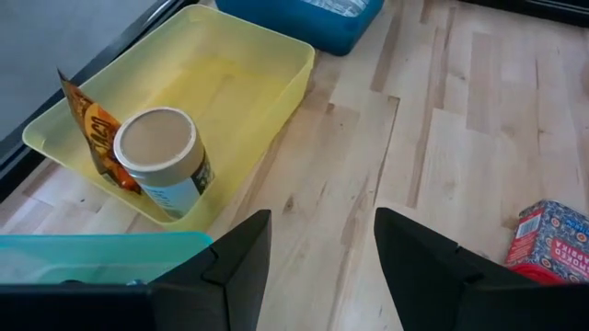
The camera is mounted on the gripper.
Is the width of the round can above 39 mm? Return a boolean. true
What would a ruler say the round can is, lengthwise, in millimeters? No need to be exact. approximately 78 mm
